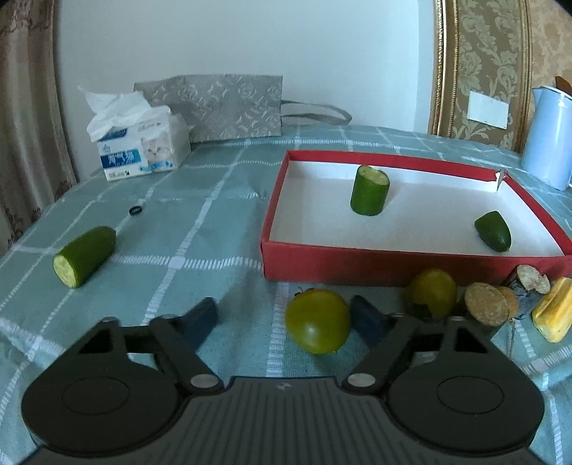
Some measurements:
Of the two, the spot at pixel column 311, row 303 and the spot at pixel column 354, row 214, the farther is the spot at pixel column 354, row 214.
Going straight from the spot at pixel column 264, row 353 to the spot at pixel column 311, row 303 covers 0.04 metres.
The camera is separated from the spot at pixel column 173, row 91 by 0.41 metres.
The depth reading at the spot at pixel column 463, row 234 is 0.22 metres.
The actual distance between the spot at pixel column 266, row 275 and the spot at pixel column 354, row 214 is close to 0.12 metres.
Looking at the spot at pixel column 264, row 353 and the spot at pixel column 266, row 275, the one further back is the spot at pixel column 266, row 275.
